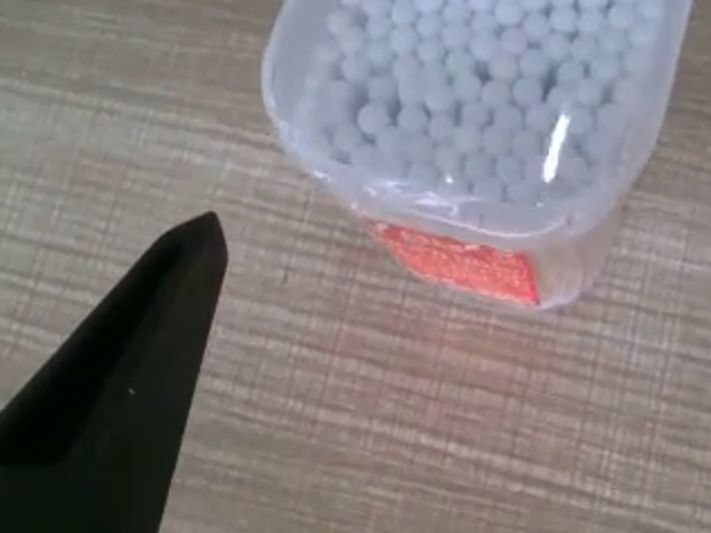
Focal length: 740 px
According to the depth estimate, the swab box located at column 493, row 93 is 10.6 cm from the camera.
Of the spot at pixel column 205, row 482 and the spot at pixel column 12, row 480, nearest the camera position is the spot at pixel column 12, row 480.
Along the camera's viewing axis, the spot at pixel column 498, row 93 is 10.6 cm out.
